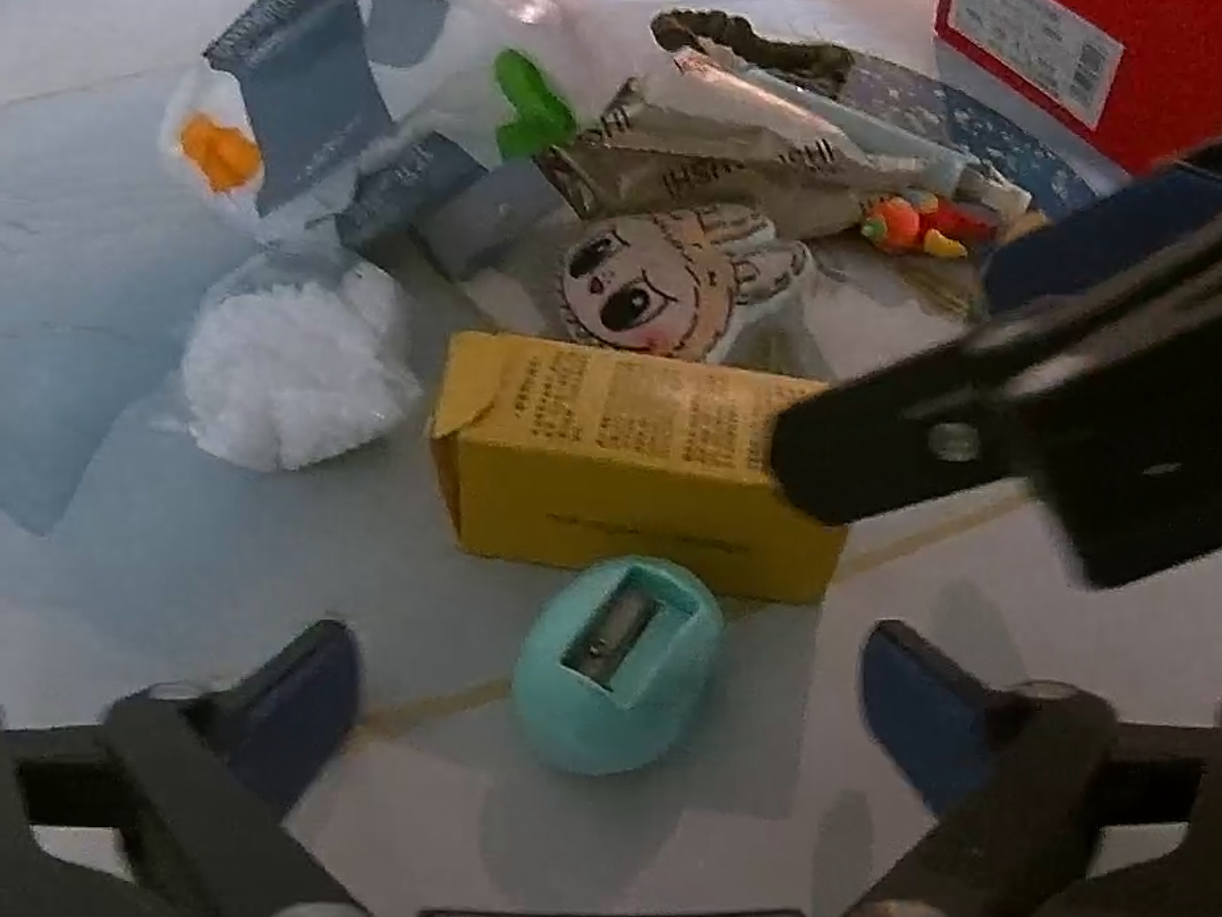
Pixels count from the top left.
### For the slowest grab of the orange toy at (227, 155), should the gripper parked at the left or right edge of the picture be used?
Right

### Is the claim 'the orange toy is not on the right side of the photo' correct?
Yes

